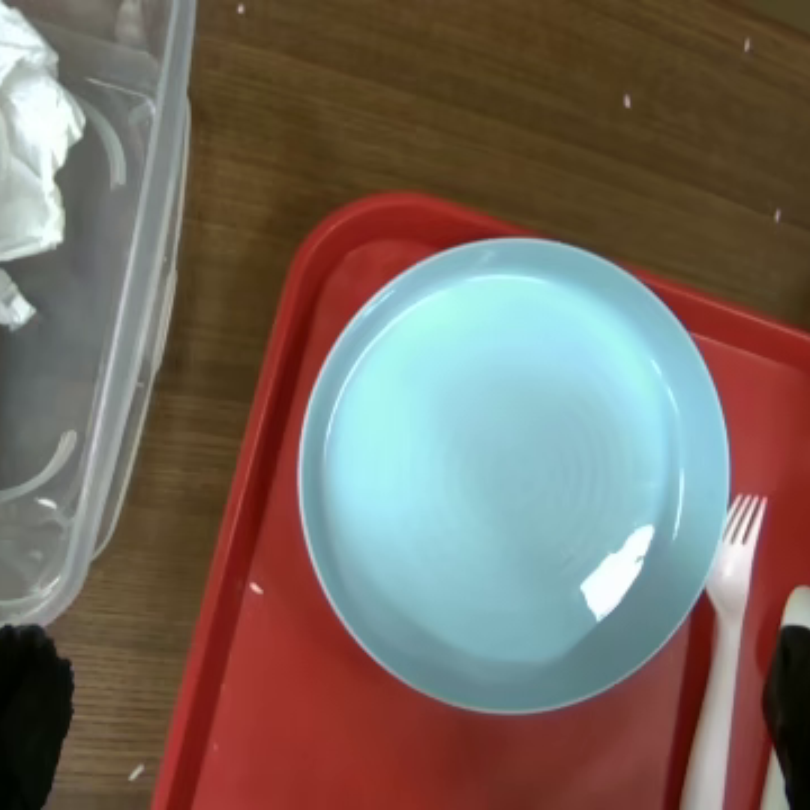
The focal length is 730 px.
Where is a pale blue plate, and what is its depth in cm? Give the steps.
Position in the image: (514, 475)
Endpoints: (514, 239), (514, 712)
Apparent span = 712 − 239 = 473 px
Physical span ≈ 18.6 cm
Distance = focal length × physical span ÷ apparent span = 730 × 18.6 ÷ 473 = 28.7 cm
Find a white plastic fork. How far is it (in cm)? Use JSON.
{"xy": [727, 583], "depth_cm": 32.7}
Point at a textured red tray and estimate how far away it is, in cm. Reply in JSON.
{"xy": [304, 732], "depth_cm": 27.6}
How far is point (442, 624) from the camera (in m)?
0.290
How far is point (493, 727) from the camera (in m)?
0.299
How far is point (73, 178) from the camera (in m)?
0.260
